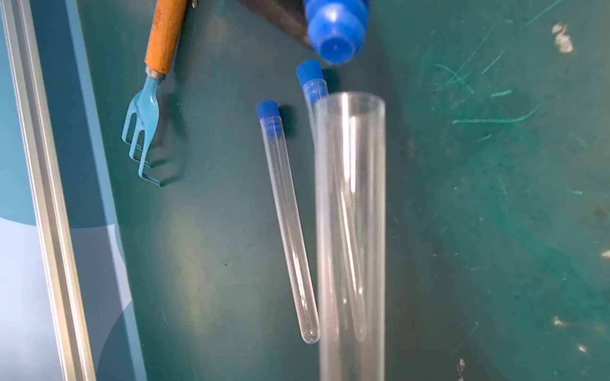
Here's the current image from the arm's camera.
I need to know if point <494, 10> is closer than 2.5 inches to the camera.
no

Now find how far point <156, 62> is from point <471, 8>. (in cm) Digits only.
29.1

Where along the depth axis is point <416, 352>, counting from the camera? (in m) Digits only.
0.155

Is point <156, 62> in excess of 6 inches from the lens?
yes

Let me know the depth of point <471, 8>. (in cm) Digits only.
14.1

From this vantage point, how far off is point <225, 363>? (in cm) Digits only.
30.2

